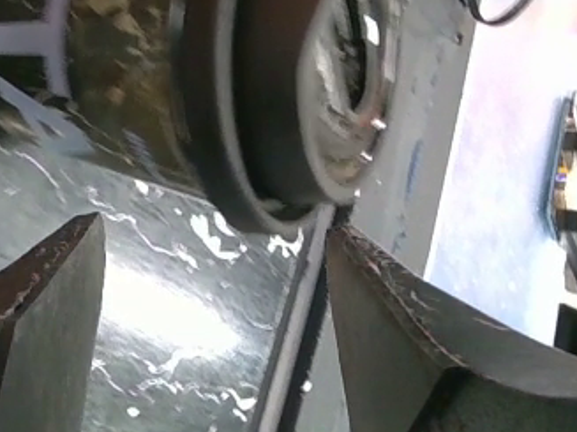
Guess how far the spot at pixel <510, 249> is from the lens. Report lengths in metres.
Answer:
0.692 metres
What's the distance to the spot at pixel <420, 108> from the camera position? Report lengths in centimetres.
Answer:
47.6 centimetres
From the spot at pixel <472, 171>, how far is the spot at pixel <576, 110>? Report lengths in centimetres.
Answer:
40.0 centimetres
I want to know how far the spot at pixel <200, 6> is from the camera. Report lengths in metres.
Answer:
0.122 metres
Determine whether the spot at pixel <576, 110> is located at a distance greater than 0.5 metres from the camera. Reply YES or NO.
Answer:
YES
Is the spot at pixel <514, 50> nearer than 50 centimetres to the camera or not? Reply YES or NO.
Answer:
NO
